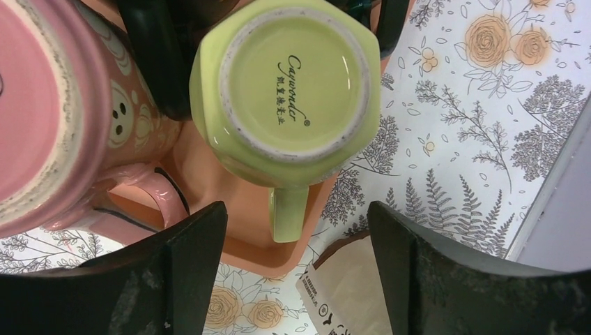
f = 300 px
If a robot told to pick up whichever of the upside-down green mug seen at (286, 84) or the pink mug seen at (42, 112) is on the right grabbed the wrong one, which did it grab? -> the pink mug
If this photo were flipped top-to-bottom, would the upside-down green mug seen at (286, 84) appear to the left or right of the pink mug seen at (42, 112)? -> right
